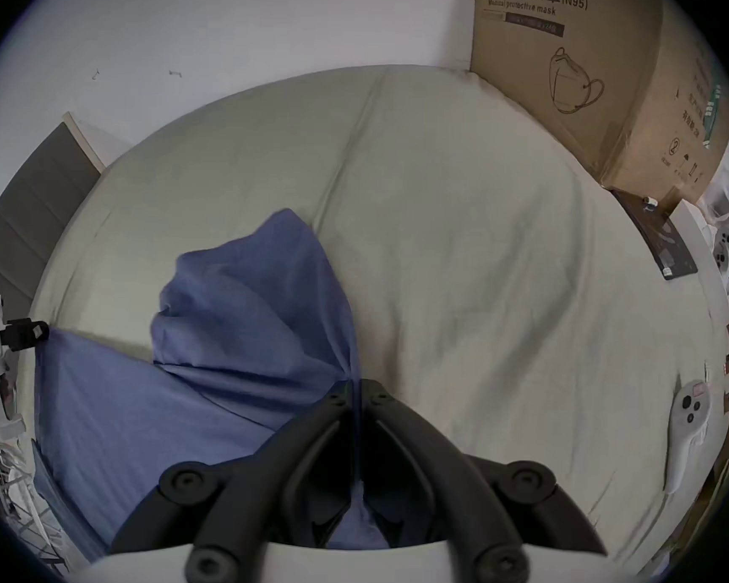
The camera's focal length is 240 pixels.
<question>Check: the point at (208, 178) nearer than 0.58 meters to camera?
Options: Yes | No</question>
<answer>Yes</answer>
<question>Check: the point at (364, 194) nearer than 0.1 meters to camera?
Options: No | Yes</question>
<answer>No</answer>
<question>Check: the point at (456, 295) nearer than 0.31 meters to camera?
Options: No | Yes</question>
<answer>Yes</answer>
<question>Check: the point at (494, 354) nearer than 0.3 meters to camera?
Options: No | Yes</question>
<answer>Yes</answer>
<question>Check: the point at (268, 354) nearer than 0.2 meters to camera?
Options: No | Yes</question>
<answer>Yes</answer>
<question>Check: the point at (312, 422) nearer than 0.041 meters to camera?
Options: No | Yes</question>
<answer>No</answer>
